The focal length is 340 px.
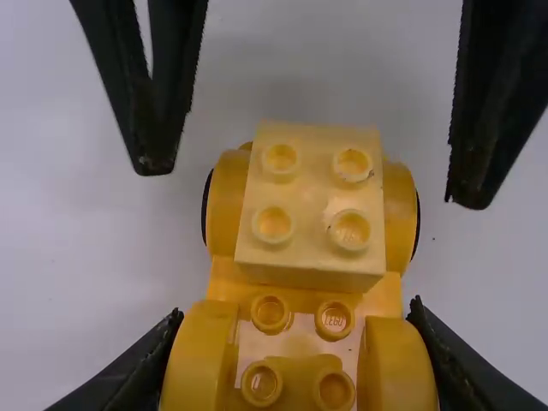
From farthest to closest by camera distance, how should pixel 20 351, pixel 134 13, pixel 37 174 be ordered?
pixel 37 174 → pixel 20 351 → pixel 134 13

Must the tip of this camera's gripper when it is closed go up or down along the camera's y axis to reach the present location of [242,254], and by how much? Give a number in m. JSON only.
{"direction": "up", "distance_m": 0.024}

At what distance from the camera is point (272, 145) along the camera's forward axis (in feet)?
0.270

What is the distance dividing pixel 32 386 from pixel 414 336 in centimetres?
10.7

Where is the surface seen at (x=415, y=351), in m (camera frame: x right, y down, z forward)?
(0.028, 0.029, 0.069)

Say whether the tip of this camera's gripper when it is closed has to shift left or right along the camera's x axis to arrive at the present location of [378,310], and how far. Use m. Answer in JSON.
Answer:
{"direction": "right", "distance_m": 0.024}

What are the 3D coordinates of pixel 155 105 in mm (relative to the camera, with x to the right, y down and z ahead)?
(-30, -25, 80)

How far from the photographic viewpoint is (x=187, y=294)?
0.355 ft

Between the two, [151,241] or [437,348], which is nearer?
[437,348]

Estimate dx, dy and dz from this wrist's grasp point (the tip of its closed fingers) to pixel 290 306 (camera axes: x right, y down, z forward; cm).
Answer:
(0.2, -0.9, -1.0)

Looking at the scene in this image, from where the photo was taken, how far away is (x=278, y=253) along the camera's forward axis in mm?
73

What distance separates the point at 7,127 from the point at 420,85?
184mm

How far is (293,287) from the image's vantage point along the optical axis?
0.281 feet

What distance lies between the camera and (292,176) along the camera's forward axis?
0.079 meters

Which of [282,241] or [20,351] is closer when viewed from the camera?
[282,241]

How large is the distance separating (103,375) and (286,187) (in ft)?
0.173

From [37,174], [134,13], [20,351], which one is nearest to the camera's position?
[134,13]

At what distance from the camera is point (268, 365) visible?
0.075 m

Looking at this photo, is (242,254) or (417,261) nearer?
(242,254)

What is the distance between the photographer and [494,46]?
6.7 centimetres

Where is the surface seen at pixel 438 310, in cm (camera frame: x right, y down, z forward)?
(5.0, 3.2, 10.6)

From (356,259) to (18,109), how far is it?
164 mm

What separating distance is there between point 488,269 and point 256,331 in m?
0.082

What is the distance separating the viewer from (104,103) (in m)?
0.149

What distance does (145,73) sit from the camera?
0.245 ft

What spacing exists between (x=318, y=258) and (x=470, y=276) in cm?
6.9

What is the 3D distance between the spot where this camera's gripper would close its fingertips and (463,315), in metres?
0.058
